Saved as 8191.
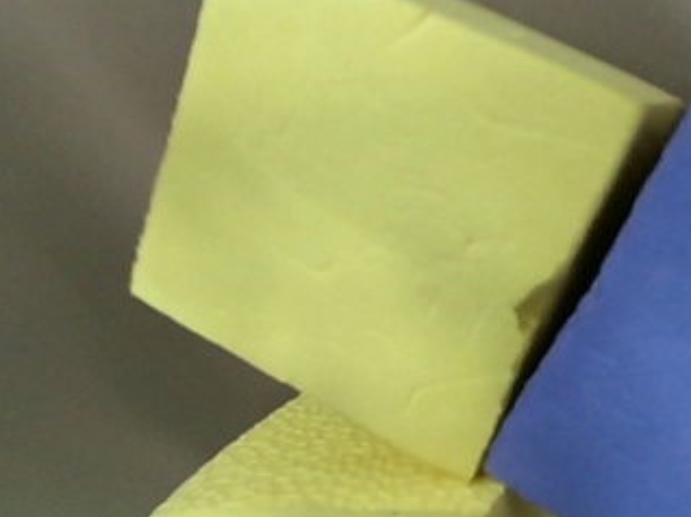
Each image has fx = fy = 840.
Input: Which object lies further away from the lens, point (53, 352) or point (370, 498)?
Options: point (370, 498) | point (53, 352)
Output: point (53, 352)
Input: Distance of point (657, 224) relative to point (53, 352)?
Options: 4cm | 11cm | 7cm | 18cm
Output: 18cm
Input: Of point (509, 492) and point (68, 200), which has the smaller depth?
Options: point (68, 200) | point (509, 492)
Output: point (509, 492)
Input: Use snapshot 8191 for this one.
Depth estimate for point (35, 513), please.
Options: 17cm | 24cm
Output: 24cm
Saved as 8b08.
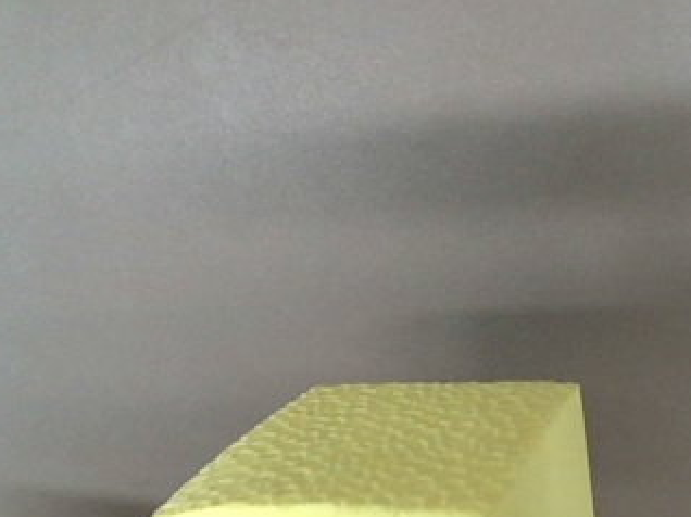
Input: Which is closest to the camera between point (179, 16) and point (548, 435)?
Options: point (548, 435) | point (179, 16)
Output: point (548, 435)
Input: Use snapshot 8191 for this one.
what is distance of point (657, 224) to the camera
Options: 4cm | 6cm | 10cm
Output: 10cm
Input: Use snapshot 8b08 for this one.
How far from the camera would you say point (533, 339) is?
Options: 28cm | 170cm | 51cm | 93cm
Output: 28cm
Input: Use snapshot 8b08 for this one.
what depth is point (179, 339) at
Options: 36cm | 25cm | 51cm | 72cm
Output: 36cm
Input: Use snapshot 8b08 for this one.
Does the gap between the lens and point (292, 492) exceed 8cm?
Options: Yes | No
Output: Yes
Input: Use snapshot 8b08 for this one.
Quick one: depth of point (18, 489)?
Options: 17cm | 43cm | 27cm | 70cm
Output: 43cm
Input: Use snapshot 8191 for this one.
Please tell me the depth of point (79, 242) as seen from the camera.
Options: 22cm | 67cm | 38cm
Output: 22cm
